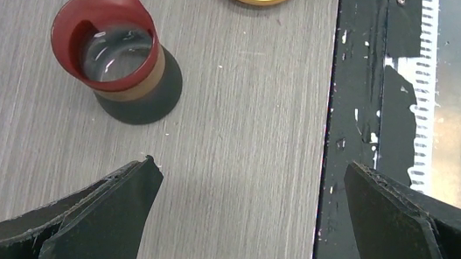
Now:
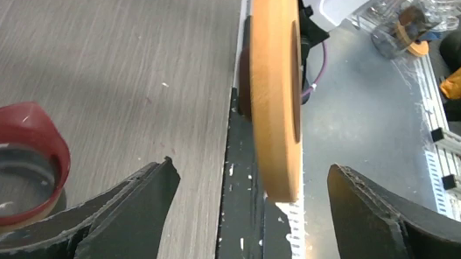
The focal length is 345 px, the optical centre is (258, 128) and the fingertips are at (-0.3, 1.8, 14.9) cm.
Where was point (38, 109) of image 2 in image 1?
out of view
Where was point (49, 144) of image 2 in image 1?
[143, 20]
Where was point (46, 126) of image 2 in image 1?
[134, 2]
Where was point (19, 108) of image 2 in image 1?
out of view
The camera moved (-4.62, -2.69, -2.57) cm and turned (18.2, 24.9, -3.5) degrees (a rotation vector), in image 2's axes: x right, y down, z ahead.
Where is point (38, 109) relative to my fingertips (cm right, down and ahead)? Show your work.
Match in image 1: out of view, so can't triangulate
Depth ~ 23.7 cm
Right of the camera ~ -15.3 cm
Down from the camera ~ -1.3 cm
From the fingertips = (right, down, depth) - fingertips = (-15.3, -1.3, 23.7) - (-0.3, 1.8, 14.9) = (-15.0, -3.1, 8.8) cm
Would closing now pinch that exact spot? no
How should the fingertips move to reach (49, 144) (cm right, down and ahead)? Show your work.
Match in image 1: (143, 20)
Lens distortion: small
Corrected for the turn = (143, 20) rotated by (-18.2, -24.9, 3.5) degrees = (-47, 107)
Shift in x = -47 - 49 = -96 px
Pixels from centre = -47 - 258 = -305 px
Depth = (focal length * move right - pixels from centre * move ahead) / shift = (345 * (-4.62) - (-305) * (-2.57)) / (-96) = (-1593.9 - 783.85) / (-96) = -2377.75 / (-96) = 24.8 cm
Right of the camera = (x - centre x) * depth / focal length = (49 - 258) * 24.8 / 345 = -15.0 cm
Down from the camera = (y - centre y) * depth / focal length = (144 - 128) * 24.8 / 345 = 1.2 cm
From the fingertips = (right, down, depth) - fingertips = (-15.0, 1.2, 24.8) - (-0.3, 1.8, 14.9) = (-14.7, -0.6, 9.9) cm
Would closing now pinch that exact spot? no
